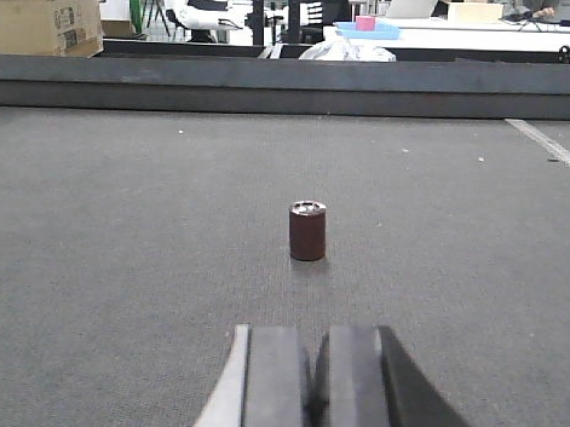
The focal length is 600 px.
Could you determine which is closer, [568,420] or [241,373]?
[241,373]

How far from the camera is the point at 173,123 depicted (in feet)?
2.858

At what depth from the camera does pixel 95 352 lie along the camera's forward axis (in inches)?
14.99

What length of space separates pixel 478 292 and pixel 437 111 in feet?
1.799

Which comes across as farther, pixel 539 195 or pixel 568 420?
pixel 539 195

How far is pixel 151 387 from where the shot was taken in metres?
0.349

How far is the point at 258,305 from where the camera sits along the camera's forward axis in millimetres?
431

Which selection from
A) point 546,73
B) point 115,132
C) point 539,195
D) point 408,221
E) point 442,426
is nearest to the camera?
point 442,426

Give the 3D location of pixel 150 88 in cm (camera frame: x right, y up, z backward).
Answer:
(-20.7, 19.3, -94.0)

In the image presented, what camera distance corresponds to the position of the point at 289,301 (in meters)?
0.434

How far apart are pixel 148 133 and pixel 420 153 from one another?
14.41 inches

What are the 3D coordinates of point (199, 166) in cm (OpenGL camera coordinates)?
(-10.1, 5.6, -71.0)

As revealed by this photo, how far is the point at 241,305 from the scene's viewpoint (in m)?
0.431

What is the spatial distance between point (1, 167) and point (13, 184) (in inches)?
2.29

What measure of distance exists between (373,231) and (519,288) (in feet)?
0.466

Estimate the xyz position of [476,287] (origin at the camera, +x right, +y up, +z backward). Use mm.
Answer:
(148, -57, -458)

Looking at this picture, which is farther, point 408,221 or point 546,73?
point 546,73

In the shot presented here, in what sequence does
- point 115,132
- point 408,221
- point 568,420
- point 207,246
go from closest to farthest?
point 568,420 < point 207,246 < point 408,221 < point 115,132

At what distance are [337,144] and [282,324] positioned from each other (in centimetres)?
43.2

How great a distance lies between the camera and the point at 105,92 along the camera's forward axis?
0.939 meters

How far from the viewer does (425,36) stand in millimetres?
2275

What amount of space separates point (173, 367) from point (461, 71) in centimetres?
73.2

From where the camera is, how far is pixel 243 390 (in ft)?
0.306
